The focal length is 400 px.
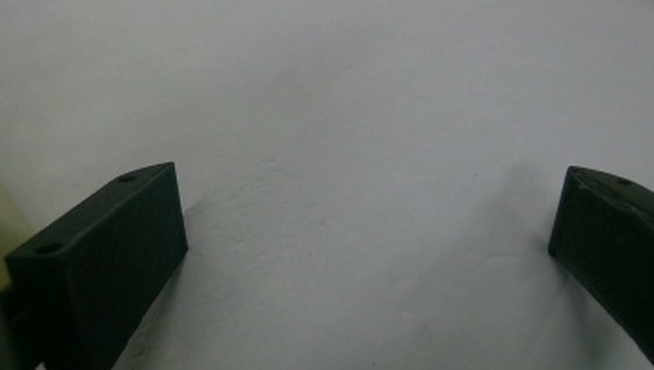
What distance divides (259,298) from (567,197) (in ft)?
0.236

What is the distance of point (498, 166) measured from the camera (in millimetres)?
107

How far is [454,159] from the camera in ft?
0.356

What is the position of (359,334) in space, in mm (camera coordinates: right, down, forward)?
(8, 34, 89)

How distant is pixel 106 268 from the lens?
6.5 centimetres

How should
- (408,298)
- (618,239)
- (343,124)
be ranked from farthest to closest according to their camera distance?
1. (343,124)
2. (408,298)
3. (618,239)

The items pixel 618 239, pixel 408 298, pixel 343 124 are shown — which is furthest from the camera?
pixel 343 124

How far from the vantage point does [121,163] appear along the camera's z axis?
109mm

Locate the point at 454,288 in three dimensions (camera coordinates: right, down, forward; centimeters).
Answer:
(3.1, 2.5, 9.3)

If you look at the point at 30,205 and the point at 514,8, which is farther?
the point at 514,8

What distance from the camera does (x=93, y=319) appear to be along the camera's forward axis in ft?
0.202

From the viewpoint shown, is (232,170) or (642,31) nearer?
(232,170)

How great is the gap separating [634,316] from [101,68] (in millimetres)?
147

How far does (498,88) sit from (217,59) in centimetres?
8.7

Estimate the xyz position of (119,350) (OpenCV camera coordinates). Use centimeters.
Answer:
(-3.5, 2.8, 6.7)

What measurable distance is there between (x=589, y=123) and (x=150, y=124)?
0.418 feet

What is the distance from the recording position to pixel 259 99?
0.118 meters

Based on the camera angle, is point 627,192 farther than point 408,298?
No

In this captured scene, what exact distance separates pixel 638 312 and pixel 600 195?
21 mm

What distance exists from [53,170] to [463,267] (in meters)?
0.111

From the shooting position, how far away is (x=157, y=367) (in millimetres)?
88

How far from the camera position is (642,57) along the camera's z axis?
12.3cm

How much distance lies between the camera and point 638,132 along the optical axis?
0.366ft
